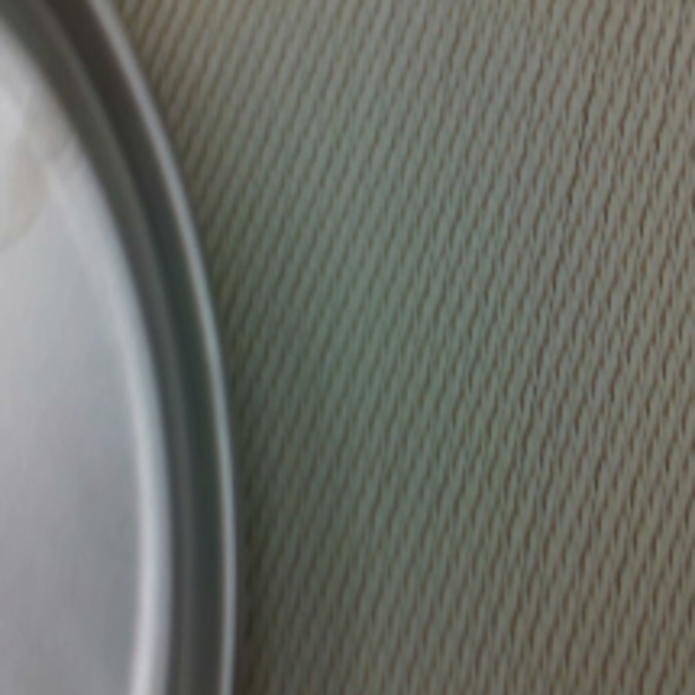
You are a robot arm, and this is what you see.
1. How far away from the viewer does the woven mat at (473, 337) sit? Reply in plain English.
About 12.6 centimeters.
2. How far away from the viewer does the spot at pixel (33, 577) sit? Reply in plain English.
About 12.7 centimeters.
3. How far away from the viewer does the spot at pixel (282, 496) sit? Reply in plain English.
About 12.6 centimeters.
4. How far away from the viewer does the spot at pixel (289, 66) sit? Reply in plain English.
About 13.1 centimeters.
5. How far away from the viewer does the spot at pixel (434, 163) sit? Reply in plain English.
About 12.8 centimeters.
